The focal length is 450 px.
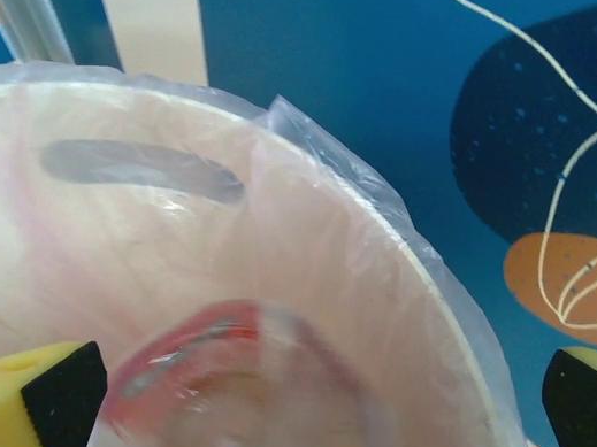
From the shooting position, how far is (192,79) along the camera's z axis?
294 mm

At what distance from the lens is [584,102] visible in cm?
13.1

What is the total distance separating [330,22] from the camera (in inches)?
7.21

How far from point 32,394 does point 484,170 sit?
0.159 m

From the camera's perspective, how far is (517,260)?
19.0 centimetres

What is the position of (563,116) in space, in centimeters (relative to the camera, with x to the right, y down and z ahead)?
(8.4, -3.4, 13.8)

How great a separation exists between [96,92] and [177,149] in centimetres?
3.5

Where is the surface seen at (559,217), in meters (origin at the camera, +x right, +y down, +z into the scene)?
(0.097, -0.002, 0.162)

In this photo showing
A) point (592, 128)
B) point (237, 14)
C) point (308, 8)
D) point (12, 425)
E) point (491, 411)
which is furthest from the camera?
point (237, 14)

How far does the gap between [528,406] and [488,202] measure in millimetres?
139

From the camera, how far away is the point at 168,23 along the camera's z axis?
0.273 metres

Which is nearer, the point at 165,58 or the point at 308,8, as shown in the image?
the point at 308,8

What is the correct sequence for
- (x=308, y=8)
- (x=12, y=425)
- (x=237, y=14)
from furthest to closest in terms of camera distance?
(x=237, y=14) → (x=308, y=8) → (x=12, y=425)

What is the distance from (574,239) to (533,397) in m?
0.120

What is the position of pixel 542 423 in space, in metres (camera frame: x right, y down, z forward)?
(0.136, 0.112, 0.249)

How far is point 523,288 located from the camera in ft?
0.646

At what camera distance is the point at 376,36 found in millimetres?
171

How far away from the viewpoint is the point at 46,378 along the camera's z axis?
79 mm

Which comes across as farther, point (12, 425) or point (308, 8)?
point (308, 8)

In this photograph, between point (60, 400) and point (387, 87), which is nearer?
point (60, 400)

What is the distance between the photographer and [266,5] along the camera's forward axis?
203mm

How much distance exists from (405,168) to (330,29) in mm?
69
